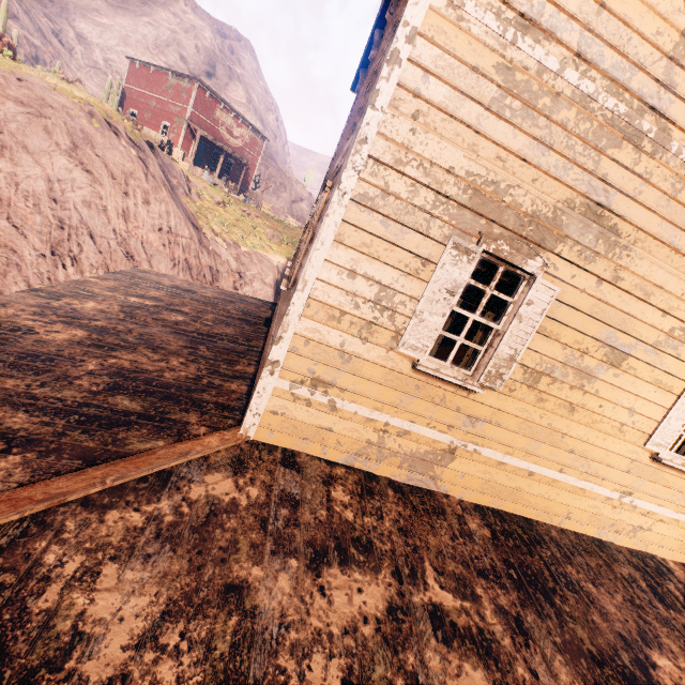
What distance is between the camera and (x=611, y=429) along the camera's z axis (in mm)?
4723

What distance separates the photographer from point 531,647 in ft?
10.5

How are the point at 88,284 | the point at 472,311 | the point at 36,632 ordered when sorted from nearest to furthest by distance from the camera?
the point at 36,632, the point at 88,284, the point at 472,311

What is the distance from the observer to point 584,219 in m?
3.79

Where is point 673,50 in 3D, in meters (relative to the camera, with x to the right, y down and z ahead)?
(3.27, -2.88, 3.38)

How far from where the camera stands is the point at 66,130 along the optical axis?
14.2 m

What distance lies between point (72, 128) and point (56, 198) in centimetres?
341

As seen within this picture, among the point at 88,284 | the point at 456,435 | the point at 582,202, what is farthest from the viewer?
the point at 88,284

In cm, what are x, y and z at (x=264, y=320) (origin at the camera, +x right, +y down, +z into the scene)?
(-206, -58, 909)

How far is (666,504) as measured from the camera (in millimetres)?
5320

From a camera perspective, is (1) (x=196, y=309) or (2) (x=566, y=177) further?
(1) (x=196, y=309)

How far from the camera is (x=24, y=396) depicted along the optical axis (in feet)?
11.7

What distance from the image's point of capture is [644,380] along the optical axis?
454 cm

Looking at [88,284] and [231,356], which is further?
[88,284]

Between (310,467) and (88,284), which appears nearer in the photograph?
(310,467)

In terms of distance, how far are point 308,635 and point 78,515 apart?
76.1 inches

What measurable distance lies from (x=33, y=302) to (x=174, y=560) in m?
5.73

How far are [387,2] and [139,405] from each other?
805cm

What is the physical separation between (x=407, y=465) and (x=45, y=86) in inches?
826

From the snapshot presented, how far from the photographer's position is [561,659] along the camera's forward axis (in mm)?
3215

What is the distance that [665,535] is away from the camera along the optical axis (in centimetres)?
552

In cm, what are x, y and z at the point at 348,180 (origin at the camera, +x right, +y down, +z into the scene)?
(6, -158, 333)

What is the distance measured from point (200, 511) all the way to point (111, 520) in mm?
656
